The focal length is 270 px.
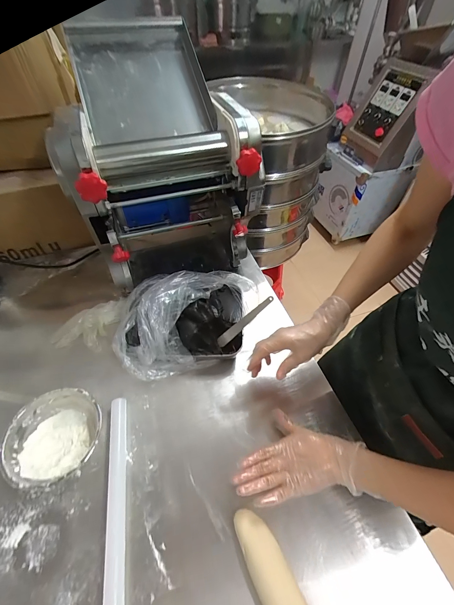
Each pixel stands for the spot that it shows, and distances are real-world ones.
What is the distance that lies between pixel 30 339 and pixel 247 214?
2.770 ft

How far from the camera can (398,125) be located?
136.0cm

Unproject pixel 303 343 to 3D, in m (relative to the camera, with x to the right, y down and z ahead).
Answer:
(0.125, 0.067, 0.446)

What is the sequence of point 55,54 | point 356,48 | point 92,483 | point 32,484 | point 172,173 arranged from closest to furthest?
1. point 32,484
2. point 92,483
3. point 172,173
4. point 55,54
5. point 356,48

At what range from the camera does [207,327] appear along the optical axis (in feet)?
1.805

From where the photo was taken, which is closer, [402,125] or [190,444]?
[190,444]

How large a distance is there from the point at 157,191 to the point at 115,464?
19.33 inches

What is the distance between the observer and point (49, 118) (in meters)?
0.612

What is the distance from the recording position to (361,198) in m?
1.630

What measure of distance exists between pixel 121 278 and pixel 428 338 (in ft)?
1.959

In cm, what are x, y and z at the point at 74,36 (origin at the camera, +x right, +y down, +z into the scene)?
(-30.5, -53.4, 54.9)

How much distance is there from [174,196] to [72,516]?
563mm

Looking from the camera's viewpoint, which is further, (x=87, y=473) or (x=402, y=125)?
(x=402, y=125)

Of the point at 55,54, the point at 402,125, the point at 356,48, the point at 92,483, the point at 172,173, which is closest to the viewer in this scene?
the point at 92,483

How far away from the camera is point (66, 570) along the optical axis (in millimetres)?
381

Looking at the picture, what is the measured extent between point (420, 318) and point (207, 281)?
15.07 inches

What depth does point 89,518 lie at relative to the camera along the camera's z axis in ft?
1.366

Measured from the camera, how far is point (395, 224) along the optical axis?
42.2 centimetres

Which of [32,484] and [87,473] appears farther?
[87,473]

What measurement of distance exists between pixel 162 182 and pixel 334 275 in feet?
5.941

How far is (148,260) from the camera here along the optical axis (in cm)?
78.8

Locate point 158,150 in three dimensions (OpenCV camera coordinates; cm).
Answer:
(-12.1, -26.8, 48.2)

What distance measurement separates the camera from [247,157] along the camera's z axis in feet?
1.557
